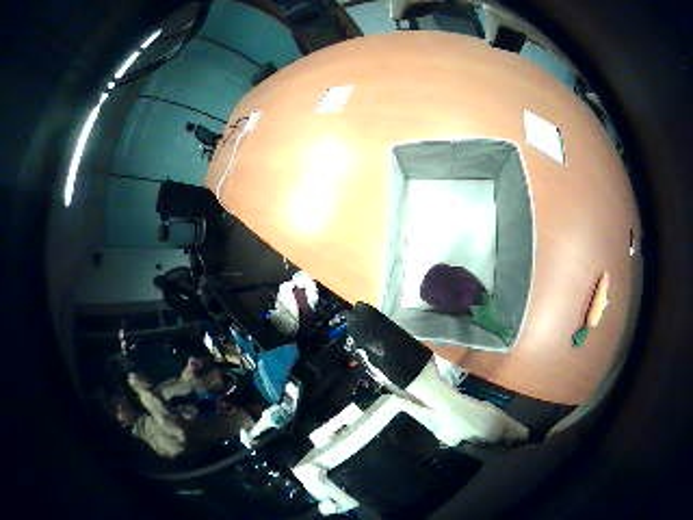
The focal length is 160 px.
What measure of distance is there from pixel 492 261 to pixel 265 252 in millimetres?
2401

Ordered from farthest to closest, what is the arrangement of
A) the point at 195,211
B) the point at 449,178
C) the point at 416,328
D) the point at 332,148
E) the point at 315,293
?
the point at 195,211 > the point at 315,293 > the point at 332,148 > the point at 449,178 > the point at 416,328

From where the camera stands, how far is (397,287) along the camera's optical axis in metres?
0.332

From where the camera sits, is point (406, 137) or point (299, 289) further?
point (299, 289)

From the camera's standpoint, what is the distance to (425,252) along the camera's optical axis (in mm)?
367

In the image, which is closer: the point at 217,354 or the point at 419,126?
the point at 419,126

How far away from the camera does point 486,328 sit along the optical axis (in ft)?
0.706

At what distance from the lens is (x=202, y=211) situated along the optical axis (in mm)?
2657

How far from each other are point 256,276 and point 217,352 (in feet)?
5.576

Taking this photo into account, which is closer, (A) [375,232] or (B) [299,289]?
(A) [375,232]

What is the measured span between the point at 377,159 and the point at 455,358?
0.592m

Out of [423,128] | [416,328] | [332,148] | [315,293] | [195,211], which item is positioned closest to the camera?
[416,328]

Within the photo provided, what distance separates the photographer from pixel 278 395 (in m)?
0.460

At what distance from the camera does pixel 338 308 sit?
1134 mm

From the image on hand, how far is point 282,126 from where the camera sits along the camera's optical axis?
0.706 metres

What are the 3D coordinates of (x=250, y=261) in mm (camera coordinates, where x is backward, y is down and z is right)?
(-2398, 96, -1493)

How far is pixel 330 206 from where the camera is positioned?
1.717 ft

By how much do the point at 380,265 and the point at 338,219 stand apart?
0.630 ft

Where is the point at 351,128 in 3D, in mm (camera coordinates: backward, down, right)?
(-489, -449, 30)

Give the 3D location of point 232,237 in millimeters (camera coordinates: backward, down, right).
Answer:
(-2777, -346, -2139)

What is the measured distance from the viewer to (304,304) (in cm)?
117.9

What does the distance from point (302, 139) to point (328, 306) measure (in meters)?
1.055

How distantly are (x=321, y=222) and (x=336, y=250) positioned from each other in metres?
0.114
